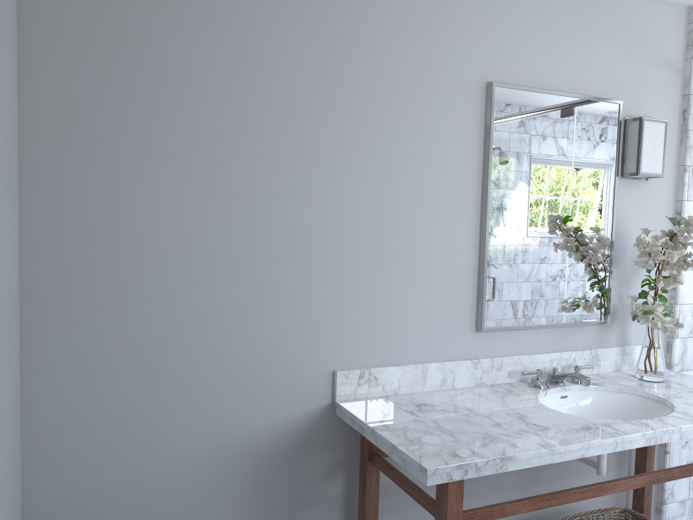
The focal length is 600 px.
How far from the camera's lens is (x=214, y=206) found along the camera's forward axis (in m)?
1.95

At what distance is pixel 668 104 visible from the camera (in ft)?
9.02

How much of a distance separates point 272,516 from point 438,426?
2.26 feet

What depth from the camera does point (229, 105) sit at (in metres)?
1.94

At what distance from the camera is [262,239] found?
202cm

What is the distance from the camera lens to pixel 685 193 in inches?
110

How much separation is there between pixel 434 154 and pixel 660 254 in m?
0.99

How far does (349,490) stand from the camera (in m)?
2.23

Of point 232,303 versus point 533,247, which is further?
point 533,247

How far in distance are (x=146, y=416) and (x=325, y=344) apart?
2.09ft

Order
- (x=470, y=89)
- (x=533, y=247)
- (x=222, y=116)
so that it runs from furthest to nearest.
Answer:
(x=533, y=247)
(x=470, y=89)
(x=222, y=116)

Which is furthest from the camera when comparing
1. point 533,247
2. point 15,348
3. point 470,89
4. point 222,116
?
point 533,247

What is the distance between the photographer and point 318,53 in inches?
80.6

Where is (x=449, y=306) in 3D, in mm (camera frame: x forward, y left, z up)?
(2346, -403, -181)

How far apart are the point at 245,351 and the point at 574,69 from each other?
5.82ft

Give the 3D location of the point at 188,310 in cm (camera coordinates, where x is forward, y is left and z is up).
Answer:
(194, 51, -16)

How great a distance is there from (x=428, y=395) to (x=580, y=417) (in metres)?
0.53

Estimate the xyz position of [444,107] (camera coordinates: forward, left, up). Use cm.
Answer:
(227, -37, 58)

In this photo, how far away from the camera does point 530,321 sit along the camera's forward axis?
2.48 meters

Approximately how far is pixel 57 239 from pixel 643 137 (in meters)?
2.33

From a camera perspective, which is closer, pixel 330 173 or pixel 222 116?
pixel 222 116

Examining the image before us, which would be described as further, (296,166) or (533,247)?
(533,247)

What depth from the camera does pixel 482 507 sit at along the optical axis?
1752 millimetres
